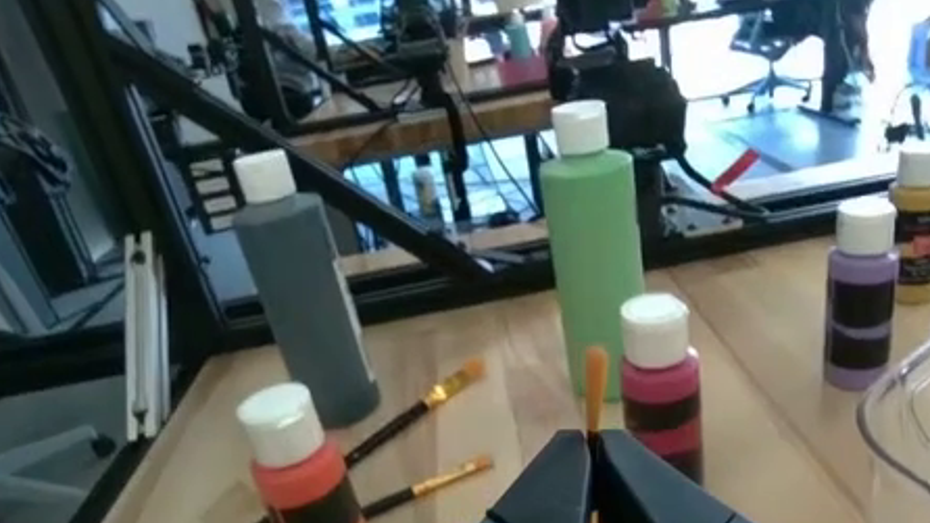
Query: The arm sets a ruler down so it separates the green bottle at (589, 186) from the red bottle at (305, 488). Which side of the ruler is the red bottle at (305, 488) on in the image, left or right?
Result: Left
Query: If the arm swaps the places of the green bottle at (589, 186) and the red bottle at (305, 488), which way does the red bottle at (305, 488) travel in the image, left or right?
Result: Right
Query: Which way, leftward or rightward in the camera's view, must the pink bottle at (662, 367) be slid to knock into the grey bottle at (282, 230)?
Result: Leftward
